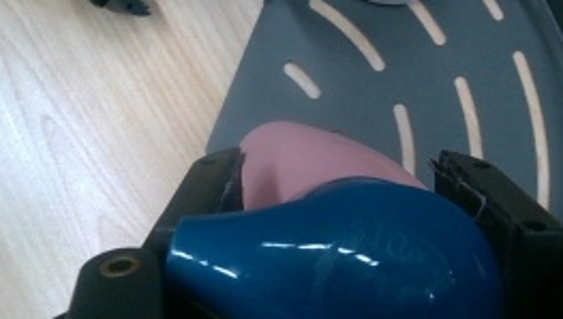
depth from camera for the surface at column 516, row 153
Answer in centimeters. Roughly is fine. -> 26cm.
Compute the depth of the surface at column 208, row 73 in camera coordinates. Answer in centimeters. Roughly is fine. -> 25cm.
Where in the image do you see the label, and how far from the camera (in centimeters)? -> Not in this picture.
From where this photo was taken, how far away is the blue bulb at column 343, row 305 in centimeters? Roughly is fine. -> 7cm.
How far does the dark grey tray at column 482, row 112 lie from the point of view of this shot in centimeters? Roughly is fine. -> 26cm.
